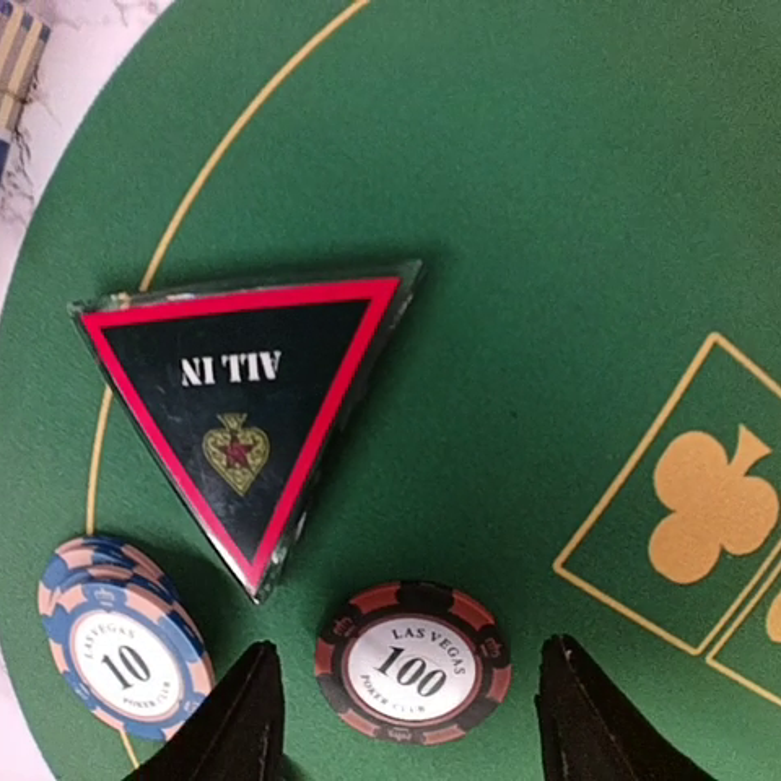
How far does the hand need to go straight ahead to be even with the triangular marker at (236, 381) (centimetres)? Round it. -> 2 centimetres
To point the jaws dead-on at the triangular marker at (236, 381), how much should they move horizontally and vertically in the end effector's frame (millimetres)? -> 30 millimetres left, 48 millimetres up
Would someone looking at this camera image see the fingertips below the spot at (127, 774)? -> no
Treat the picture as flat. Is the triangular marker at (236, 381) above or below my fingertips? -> above
